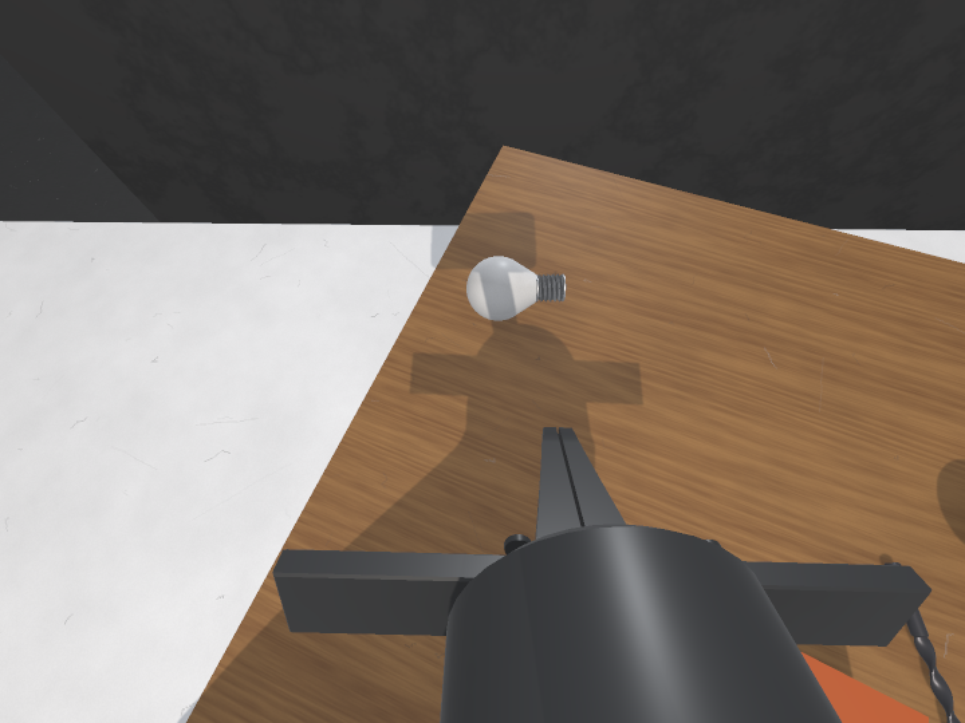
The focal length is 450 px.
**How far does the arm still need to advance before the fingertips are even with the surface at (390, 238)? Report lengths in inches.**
8.0

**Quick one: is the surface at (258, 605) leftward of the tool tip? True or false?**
true

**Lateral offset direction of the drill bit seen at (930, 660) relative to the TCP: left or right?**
right

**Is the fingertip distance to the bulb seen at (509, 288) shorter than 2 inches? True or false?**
false

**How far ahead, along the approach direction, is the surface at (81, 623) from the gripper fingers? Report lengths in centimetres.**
1.6

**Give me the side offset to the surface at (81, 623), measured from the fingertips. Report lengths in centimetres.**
left 21.6

